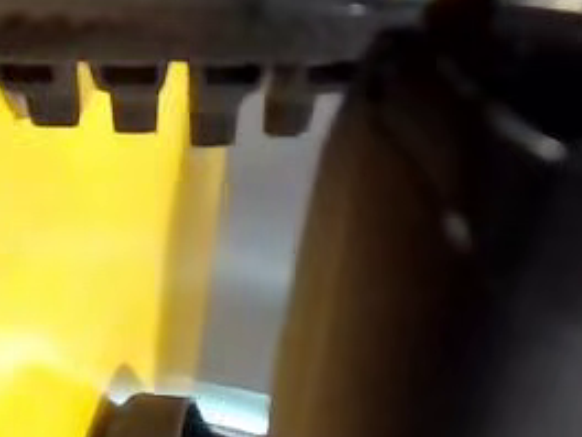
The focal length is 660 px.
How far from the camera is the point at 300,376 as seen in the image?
7.4 centimetres

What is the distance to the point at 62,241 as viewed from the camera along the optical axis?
0.21 meters

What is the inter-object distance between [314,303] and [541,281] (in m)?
0.03

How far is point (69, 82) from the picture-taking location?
4.52 inches

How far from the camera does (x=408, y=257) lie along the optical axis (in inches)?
2.28

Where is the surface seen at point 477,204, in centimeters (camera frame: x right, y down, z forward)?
(1.4, -0.1, 5.2)

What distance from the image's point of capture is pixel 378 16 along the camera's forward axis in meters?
0.06

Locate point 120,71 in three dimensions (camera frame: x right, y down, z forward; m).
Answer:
(-0.029, -0.025, 0.107)

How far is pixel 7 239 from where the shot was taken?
16.9 centimetres

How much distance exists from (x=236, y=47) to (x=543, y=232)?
40 millimetres

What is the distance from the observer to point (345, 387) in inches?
2.58

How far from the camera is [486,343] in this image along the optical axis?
0.05 m

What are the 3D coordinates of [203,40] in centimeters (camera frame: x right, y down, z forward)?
(-0.9, -1.9, 7.1)

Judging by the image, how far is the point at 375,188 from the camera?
6.2 centimetres
